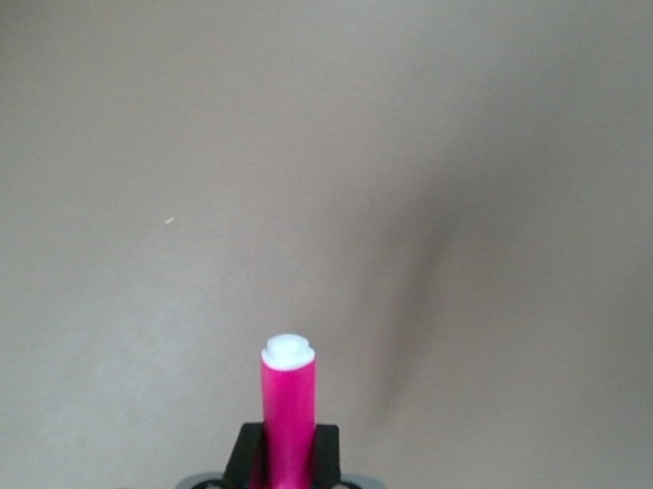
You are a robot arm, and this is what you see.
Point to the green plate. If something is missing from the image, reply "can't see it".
can't see it

Find the real distance, not the image one, between pixel (586, 151) and pixel (370, 331). Measure in cm. A rough figure will do. Write numbers in words.
Twenty-one centimetres.

Assess if the pen is at a larger distance from the camera than pixel (545, 20). If something is missing from the image, reply "can't see it".
No.

Given 20 centimetres, is pixel (598, 42) nearer the camera than that?
No.

